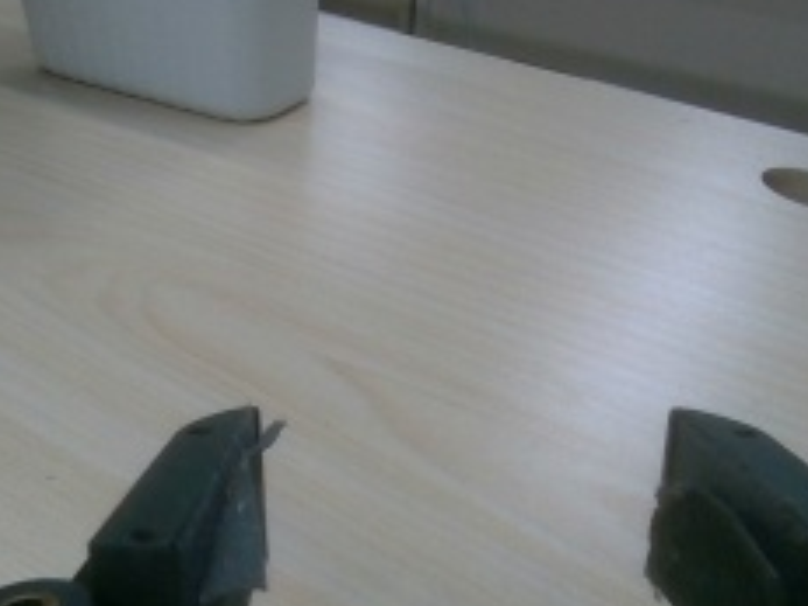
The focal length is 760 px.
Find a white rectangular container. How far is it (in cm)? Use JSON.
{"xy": [201, 50], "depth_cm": 34.2}
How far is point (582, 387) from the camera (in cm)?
22.6
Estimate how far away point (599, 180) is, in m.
0.34
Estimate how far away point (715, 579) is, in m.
0.09
